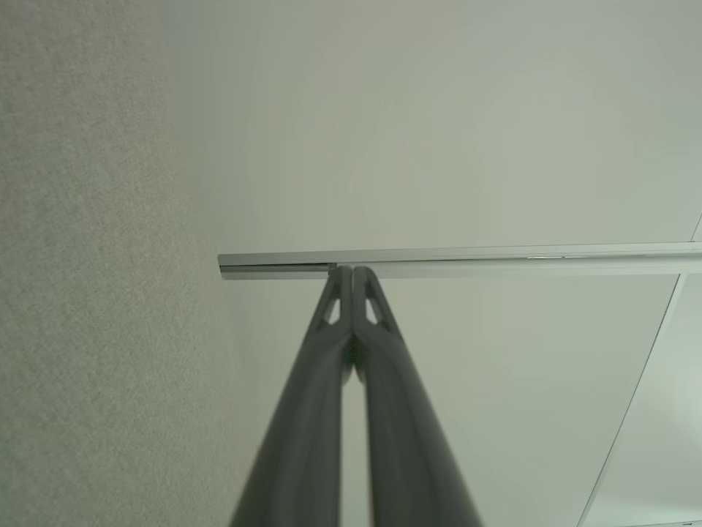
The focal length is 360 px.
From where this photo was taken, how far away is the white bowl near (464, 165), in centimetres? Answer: I can't see the white bowl here.
